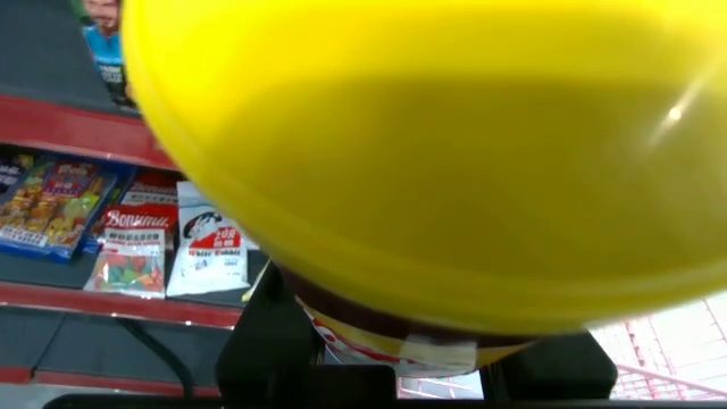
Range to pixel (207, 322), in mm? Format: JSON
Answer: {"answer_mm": 653}
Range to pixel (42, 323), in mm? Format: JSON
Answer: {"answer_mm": 921}
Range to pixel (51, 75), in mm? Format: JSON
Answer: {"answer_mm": 339}
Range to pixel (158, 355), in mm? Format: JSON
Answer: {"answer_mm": 930}
